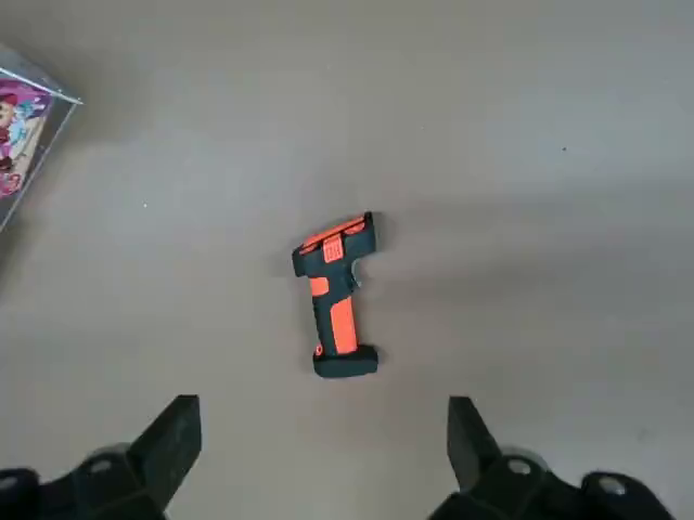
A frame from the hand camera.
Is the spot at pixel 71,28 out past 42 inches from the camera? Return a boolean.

false

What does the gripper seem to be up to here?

Possibly getting ready to grasp an object

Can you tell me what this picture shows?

A dark, drill-shaped handheld object with orange panels lies on a plain grey surface between two black gripper fingers, with part of a clear box holding a colourful cartoon picture at the left edge.

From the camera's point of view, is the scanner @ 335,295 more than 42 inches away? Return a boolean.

false

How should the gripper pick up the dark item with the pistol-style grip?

Close the jaws gently around the middle of its handle and lift it straight up.

